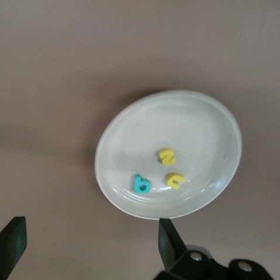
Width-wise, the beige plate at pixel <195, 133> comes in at twenty centimetres.
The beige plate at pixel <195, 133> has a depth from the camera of thirty-one centimetres.
